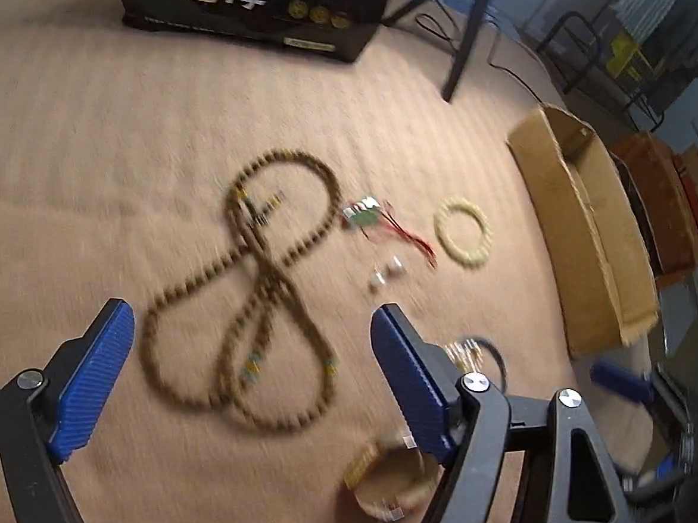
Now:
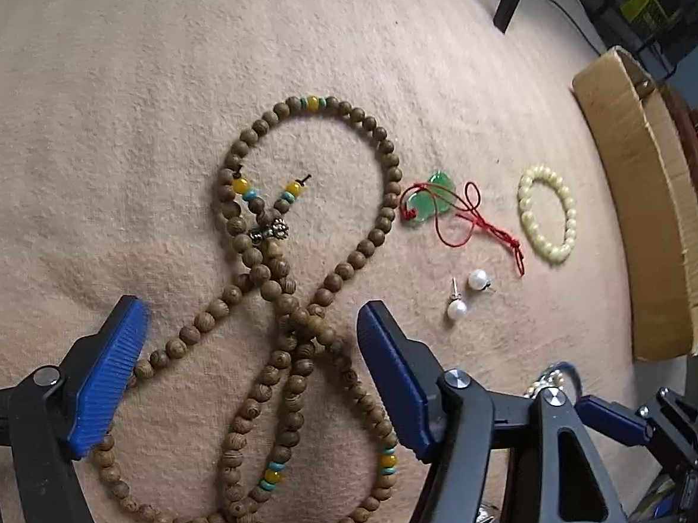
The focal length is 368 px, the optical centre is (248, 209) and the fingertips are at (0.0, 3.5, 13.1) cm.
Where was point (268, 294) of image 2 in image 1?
[256, 255]
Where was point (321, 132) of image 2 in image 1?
[292, 171]
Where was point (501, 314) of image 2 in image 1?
[417, 292]
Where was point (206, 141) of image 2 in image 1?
[223, 171]
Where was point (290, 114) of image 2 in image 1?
[274, 159]
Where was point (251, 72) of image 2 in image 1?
[251, 132]
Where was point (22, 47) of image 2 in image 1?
[103, 100]
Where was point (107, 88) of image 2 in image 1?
[164, 135]
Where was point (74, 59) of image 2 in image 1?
[141, 114]
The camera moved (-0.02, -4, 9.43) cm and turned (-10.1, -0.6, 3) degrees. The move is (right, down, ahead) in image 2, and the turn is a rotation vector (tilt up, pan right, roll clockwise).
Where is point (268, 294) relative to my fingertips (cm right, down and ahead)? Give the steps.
In image 1: (256, 255)
Lens distortion: small
With the camera's turn undone = (256, 255) rotated by (10.1, 0.6, -3) degrees = (260, 189)
Disparity in y = 189 − 294 = -105 px
Pixels from centre = 189 − 209 = -20 px
Depth = (focal length × move down − pixels from centre × move ahead) / disparity = (368 × (-4) − (-20) × 9.43) / (-105) = (-1472 − (-188.6)) / (-105) = -1283.4 / (-105) = 12.2 cm
Right of the camera = (x − centre x) × depth / focal length = (268 − 248) × 12.2 / 368 = 0.7 cm
Down from the camera = (y − centre y) × depth / focal length = (294 − 209) × 12.2 / 368 = 2.8 cm
From the fingertips = (right, down, depth) − fingertips = (0.7, 2.8, 12.2) − (0.0, 3.5, 13.1) = (0.7, -0.7, -0.9) cm
Between the fingers? yes
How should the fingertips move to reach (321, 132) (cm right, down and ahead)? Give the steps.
In image 1: (292, 171)
Lens distortion: too large to triangulate
Estimated depth ≈ 15.0 cm
Right of the camera = (x − centre x) × depth / focal length = (321 − 248) × 15.0 / 368 = 3.0 cm
Down from the camera = (y − centre y) × depth / focal length = (132 − 209) × 15.0 / 368 = -3.1 cm
From the fingertips = (right, down, depth) − fingertips = (3.0, -3.1, 15.0) − (0.0, 3.5, 13.1) = (3.0, -6.6, 1.9) cm
Between the fingers? no
